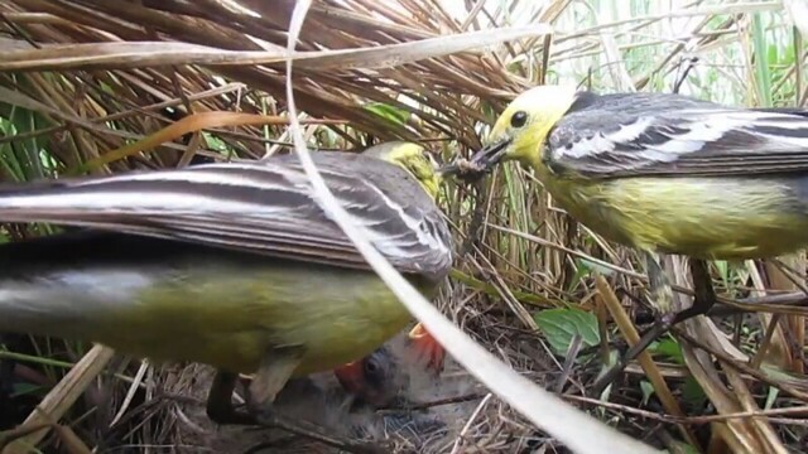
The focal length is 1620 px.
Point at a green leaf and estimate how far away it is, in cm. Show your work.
Position in the image: (567, 328)
Opposite edges: (535, 322), (599, 332)
Size in the image = sqrt((599 - 535)^2 + (332 - 322)^2) = 65 px
True size ≈ 1.9 cm
Distance = focal length * true size / size in the image = 1620 * 1.9 / 65 = 47.4 cm
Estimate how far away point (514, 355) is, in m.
0.499
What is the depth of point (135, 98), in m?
0.459
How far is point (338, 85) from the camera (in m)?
0.474
